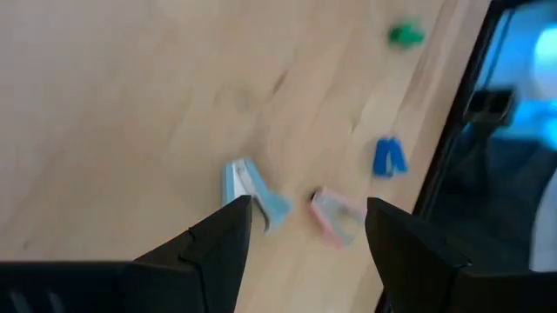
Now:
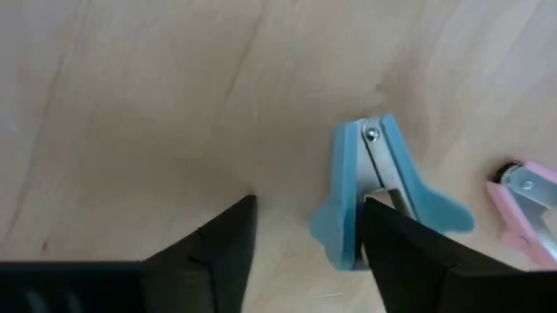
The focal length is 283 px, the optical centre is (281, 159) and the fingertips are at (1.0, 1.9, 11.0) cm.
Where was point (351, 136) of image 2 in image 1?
[229, 169]
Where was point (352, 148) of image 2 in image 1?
[229, 174]
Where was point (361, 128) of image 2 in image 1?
[235, 165]
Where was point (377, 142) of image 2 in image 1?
[244, 173]
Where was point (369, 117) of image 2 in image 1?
[238, 160]
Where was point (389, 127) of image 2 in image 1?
[247, 165]
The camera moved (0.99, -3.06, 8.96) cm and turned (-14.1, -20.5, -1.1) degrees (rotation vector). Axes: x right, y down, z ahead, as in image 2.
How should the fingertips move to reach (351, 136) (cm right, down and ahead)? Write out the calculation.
Match in image 1: (229, 169)
Lens distortion: small
Without the rotation = (229, 169) rotated by (14.1, 20.5, 1.1) degrees = (332, 98)
Disparity in y = 98 − 136 = -38 px
Pixels from centre = 98 − 159 = -61 px
Depth = (focal length × move down − pixels from centre × move ahead) / disparity = (283 × (-3.06) − (-61) × 8.96) / (-38) = (-865.98 − (-546.56)) / (-38) = -319.42 / (-38) = 8.4 cm
Right of the camera = (x − centre x) × depth / focal length = (351 − 281) × 8.4 / 283 = 2.1 cm
Down from the camera = (y − centre y) × depth / focal length = (136 − 159) × 8.4 / 283 = -0.7 cm
Offset = (right, down, depth) − fingertips = (2.1, -0.7, 8.4) − (1.0, 1.9, 11.0) = (1.1, -2.6, -2.6) cm
Would the fingertips close on that exact spot? no
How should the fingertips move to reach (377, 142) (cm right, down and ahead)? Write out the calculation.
Match in image 1: (244, 173)
Lens distortion: small
Without the rotation = (244, 173) rotated by (14.1, 20.5, 1.1) degrees = (348, 102)
Disparity in y = 102 − 142 = -40 px
Pixels from centre = 102 − 159 = -57 px
Depth = (focal length × move down − pixels from centre × move ahead) / disparity = (283 × (-3.06) − (-57) × 8.96) / (-40) = (-865.98 − (-510.72)) / (-40) = -355.26 / (-40) = 8.9 cm
Right of the camera = (x − centre x) × depth / focal length = (377 − 281) × 8.9 / 283 = 3.0 cm
Down from the camera = (y − centre y) × depth / focal length = (142 − 159) × 8.9 / 283 = -0.5 cm
Offset = (right, down, depth) − fingertips = (3.0, -0.5, 8.9) − (1.0, 1.9, 11.0) = (2.0, -2.4, -2.1) cm
Would the fingertips close on that exact spot? no
